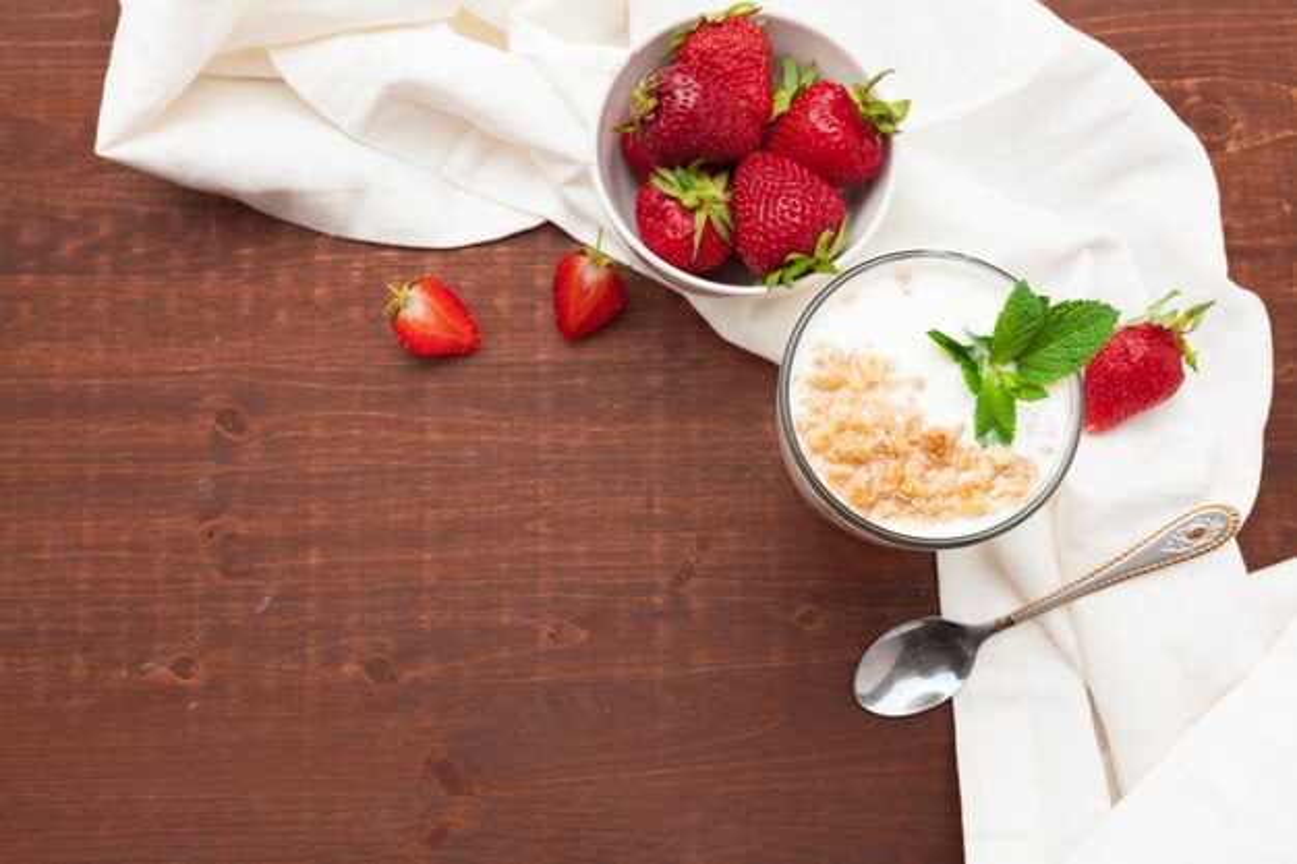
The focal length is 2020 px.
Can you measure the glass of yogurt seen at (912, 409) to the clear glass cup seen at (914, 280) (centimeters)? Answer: distance from the glass of yogurt seen at (912, 409) to the clear glass cup seen at (914, 280) is roughly 4.2 centimeters
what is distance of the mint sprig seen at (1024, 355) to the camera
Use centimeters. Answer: The range from the camera to the mint sprig seen at (1024, 355) is 59.7 centimeters.
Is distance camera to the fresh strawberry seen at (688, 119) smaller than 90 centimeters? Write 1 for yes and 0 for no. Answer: 1
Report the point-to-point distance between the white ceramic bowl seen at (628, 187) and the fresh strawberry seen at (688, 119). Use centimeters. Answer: The distance separating the white ceramic bowl seen at (628, 187) and the fresh strawberry seen at (688, 119) is roughly 4.7 centimeters.
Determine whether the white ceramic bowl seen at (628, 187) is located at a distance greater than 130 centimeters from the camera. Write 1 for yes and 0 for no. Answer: 0
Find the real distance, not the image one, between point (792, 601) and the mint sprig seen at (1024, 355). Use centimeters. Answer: The direct distance between point (792, 601) and the mint sprig seen at (1024, 355) works out to 11.4 centimeters.
